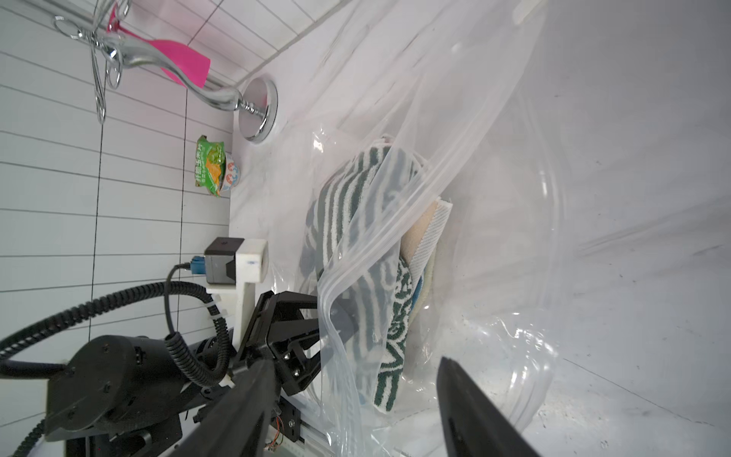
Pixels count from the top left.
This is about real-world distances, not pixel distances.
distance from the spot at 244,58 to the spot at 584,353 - 33.5 in
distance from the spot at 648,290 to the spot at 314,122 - 21.0 in
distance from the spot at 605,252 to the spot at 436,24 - 13.8 in
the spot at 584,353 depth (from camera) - 10.0 in
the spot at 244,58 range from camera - 26.3 in
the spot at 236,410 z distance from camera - 2.7 in
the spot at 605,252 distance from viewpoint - 9.8 in
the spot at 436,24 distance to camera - 14.8 in
